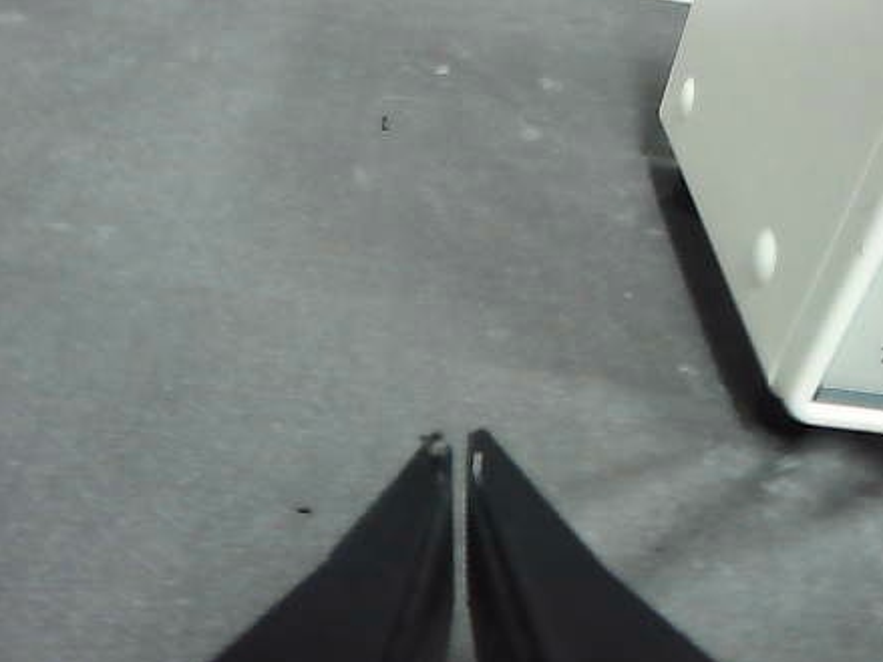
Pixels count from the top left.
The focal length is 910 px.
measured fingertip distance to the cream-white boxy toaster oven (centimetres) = 17.2
